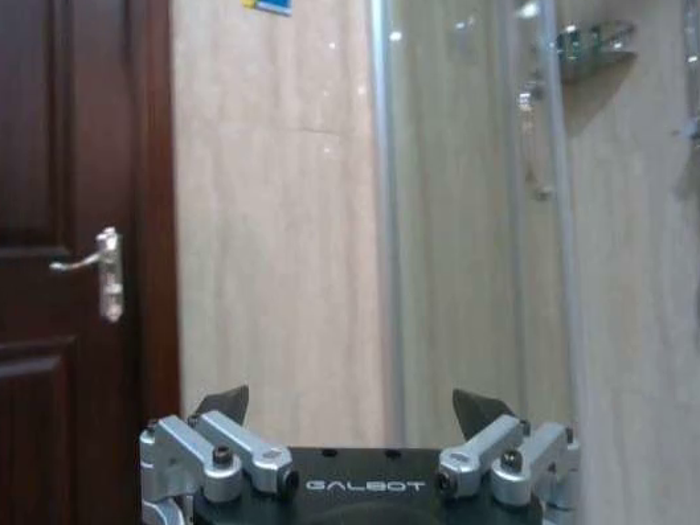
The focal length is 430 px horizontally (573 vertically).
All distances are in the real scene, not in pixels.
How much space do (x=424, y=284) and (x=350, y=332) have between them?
0.197 m

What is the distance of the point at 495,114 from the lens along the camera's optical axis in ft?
2.723

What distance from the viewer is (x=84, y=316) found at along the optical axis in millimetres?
838

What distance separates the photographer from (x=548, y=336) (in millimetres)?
755

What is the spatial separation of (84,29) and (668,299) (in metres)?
1.618

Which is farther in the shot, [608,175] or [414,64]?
[608,175]

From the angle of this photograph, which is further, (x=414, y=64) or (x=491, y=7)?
(x=414, y=64)

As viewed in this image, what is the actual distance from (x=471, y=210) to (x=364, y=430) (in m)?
0.472

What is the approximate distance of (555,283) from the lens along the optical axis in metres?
0.752

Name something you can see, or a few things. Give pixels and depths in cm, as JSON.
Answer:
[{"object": "door handle", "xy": [102, 274], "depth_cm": 85.5}]

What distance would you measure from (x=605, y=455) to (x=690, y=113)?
2.690ft

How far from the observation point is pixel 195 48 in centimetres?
89.7

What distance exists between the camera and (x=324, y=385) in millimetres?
1003

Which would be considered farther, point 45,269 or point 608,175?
point 608,175

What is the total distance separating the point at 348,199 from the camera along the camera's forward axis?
1.061 metres

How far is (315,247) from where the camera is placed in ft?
3.312

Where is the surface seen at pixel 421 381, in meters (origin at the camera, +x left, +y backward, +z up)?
(-0.165, -1.012, -0.209)

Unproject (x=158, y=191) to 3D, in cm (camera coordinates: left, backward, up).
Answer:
(38.1, -82.9, 10.6)
